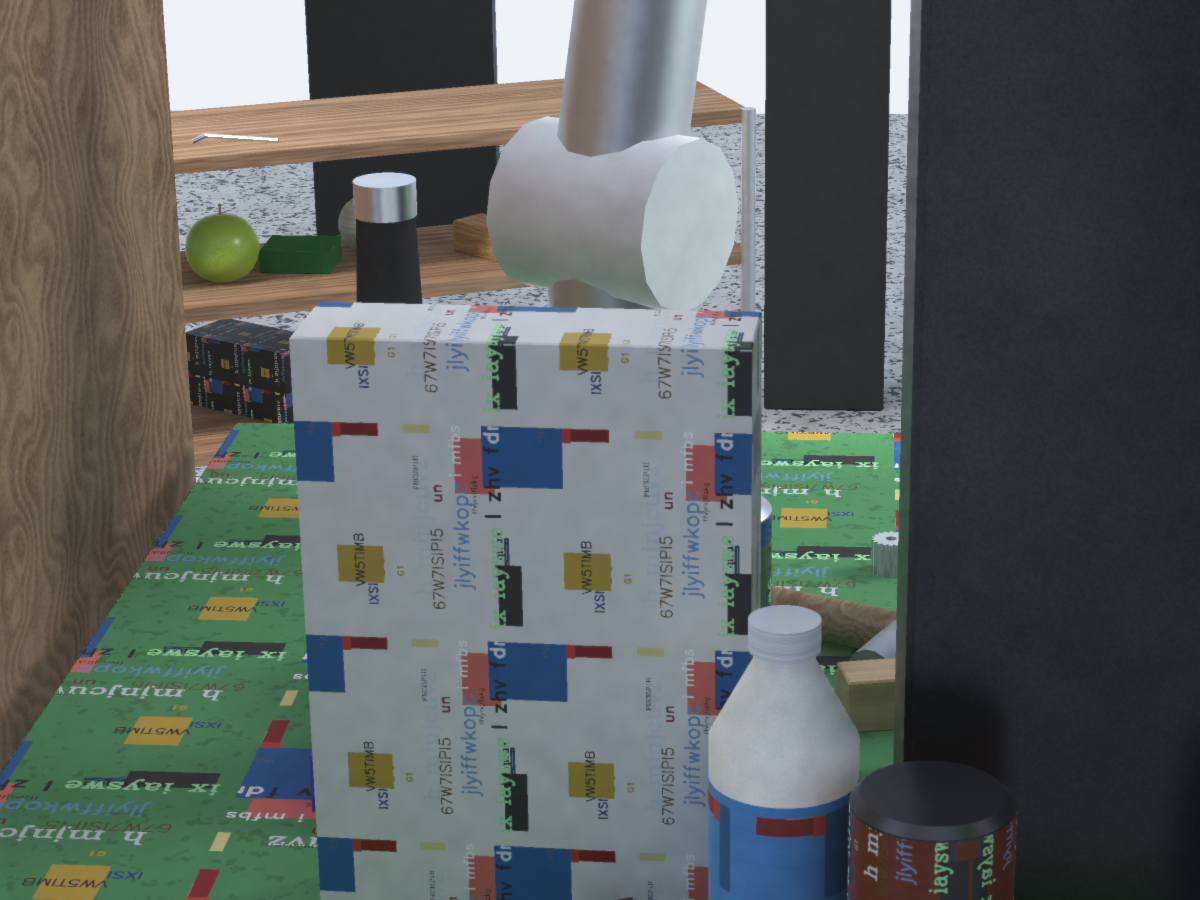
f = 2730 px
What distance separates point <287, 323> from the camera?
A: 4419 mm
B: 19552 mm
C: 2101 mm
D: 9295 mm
A
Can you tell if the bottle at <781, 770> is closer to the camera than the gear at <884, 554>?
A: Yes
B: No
A
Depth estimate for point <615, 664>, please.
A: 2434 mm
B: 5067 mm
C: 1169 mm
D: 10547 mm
C
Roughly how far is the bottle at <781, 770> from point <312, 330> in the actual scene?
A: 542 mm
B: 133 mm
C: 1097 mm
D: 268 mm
D
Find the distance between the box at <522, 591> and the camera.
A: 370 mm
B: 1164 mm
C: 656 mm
B
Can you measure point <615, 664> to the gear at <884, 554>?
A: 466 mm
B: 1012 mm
A
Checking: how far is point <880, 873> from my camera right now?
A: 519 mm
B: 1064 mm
B
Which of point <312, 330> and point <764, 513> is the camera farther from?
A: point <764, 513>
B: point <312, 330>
A
